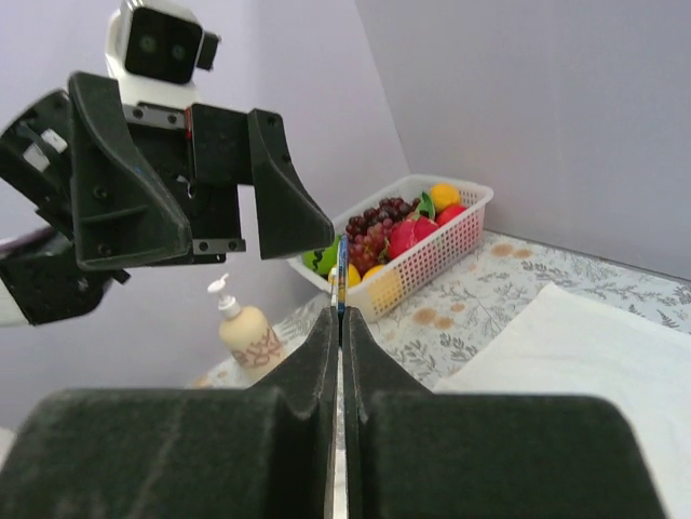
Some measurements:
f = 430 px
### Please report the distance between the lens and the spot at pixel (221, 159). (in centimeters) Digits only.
27.0

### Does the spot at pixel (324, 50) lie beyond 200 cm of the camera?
no

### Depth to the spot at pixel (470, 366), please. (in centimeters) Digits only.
58.1

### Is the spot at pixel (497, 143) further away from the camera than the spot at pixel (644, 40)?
yes

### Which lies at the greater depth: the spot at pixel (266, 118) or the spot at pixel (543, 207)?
spot at pixel (543, 207)

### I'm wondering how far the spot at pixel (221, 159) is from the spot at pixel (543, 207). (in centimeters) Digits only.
61.7

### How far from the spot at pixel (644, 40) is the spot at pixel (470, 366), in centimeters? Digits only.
44.2

